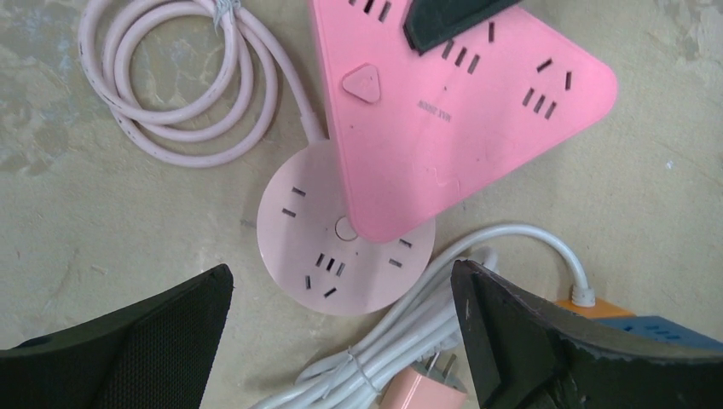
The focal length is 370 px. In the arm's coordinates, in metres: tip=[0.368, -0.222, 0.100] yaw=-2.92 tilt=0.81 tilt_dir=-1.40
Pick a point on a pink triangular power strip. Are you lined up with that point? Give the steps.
Pink triangular power strip: pixel (477, 104)
Going straight down, the gripper lands at: (346, 247)
Error right in the image ≈ 0.053 m
Error up in the image ≈ 0.068 m
Image right, in the arm's axes = (cos(yaw), sin(yaw)) = (cos(-2.92), sin(-2.92)) = (-0.976, -0.220)
Image up, in the arm's axes = (-sin(yaw), cos(yaw)) = (0.220, -0.976)
Move = error right × image right + error up × image up = 0.053 × (-0.976, -0.220) + 0.068 × (0.220, -0.976) = (-0.037, -0.078) m
New position = tip + move = (0.368, -0.222) + (-0.037, -0.078) = (0.331, -0.300) m
Distance to move = √((-0.037)² + (-0.078)²) = 0.086 m
Lined up (within 0.02 m)? 0.086 ≥ 0.02, so no
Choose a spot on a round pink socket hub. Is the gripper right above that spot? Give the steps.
Round pink socket hub: pixel (344, 274)
Going straight down, the gripper lands at: (346, 247)
Error right in the image ≈ -0.001 m
Error up in the image ≈ -0.015 m
Image right, in the arm's axes = (cos(yaw), sin(yaw)) = (cos(-2.92), sin(-2.92)) = (-0.976, -0.220)
Image up, in the arm's axes = (-sin(yaw), cos(yaw)) = (0.220, -0.976)
Move = error right × image right + error up × image up = -0.001 × (-0.976, -0.220) + (-0.015) × (0.220, -0.976) = (-0.002, 0.015) m
New position = tip + move = (0.368, -0.222) + (-0.002, 0.015) = (0.366, -0.207) m
Distance to move = √((-0.002)² + 0.015²) = 0.015 m
Lined up (within 0.02 m)? 0.015 < 0.02, so yes
